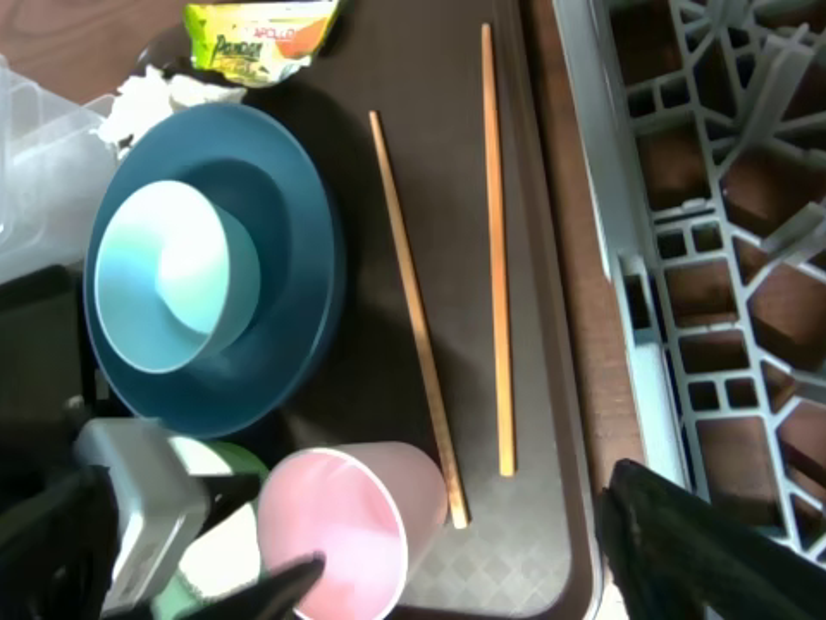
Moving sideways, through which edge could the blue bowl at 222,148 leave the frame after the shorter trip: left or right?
left
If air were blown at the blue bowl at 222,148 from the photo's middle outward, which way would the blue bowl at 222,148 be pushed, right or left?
left
